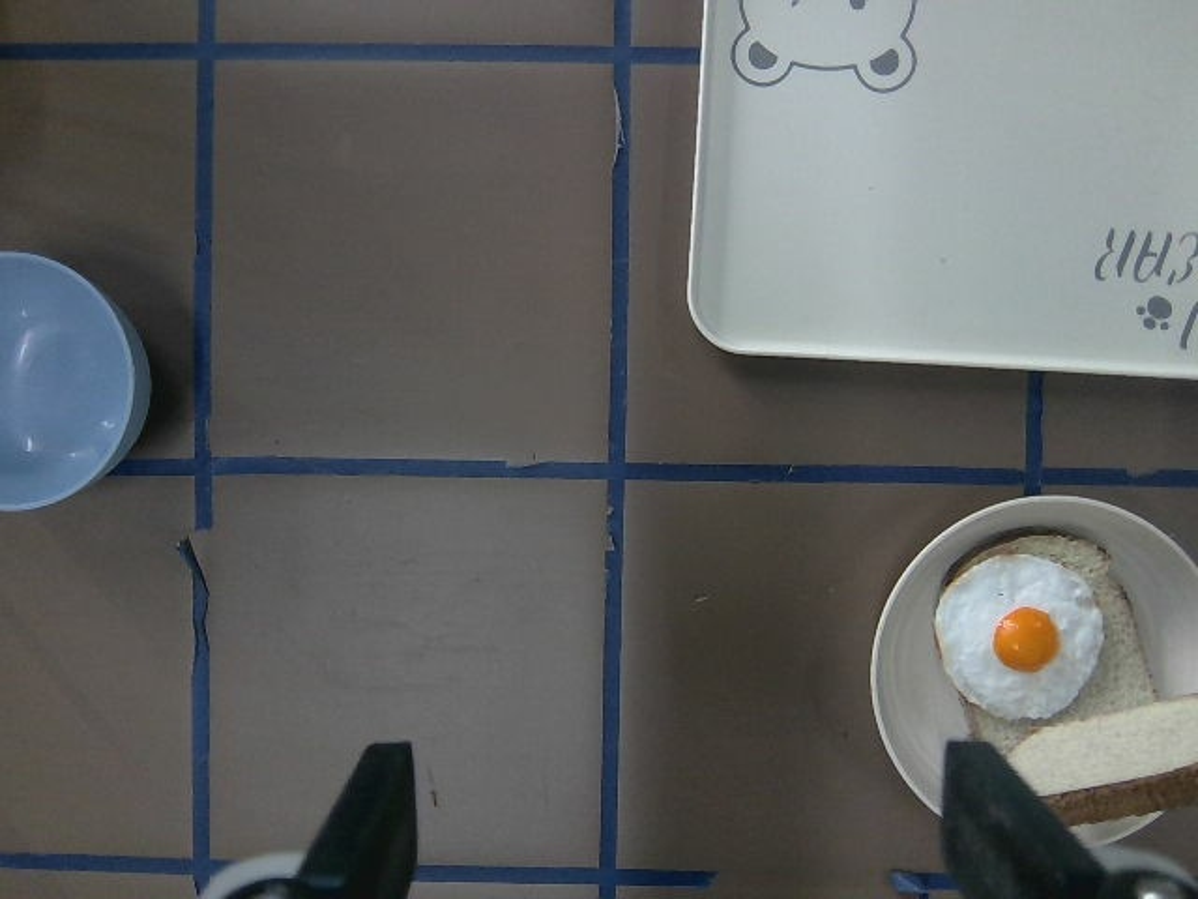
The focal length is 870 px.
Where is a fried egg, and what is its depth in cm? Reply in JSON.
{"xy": [1017, 618], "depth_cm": 47.4}
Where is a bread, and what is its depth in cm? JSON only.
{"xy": [1120, 682], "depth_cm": 48.4}
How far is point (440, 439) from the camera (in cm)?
50.4
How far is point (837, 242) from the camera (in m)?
0.498
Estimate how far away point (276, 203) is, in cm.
50.2
